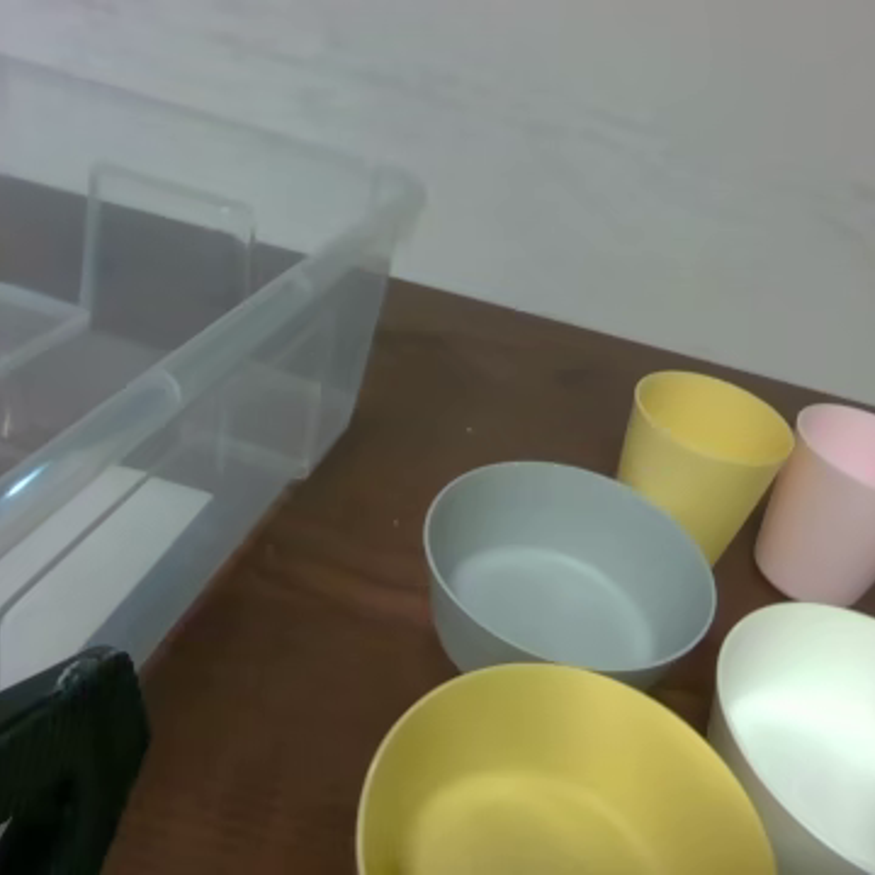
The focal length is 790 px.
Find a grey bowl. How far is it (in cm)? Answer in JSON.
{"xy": [572, 572], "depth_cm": 37.0}
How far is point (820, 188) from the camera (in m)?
0.545
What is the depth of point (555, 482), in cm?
36.2
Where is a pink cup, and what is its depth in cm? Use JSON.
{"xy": [864, 484], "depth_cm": 34.3}
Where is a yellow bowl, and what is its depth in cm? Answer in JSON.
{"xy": [545, 776], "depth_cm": 27.2}
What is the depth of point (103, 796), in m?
0.087
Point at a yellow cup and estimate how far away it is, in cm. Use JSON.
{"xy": [686, 472], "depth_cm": 34.4}
